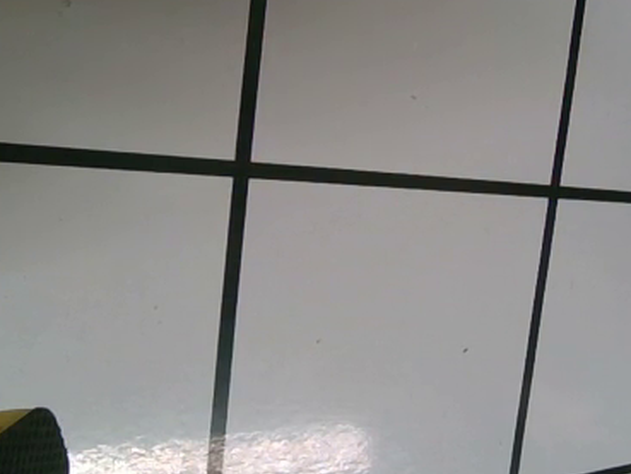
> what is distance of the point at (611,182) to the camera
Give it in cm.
21.2cm
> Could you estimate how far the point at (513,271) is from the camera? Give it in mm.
203mm
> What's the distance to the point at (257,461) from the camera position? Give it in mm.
181mm
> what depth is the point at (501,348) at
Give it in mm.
207mm
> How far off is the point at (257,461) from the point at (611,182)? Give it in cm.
13.8cm
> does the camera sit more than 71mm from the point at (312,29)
Yes
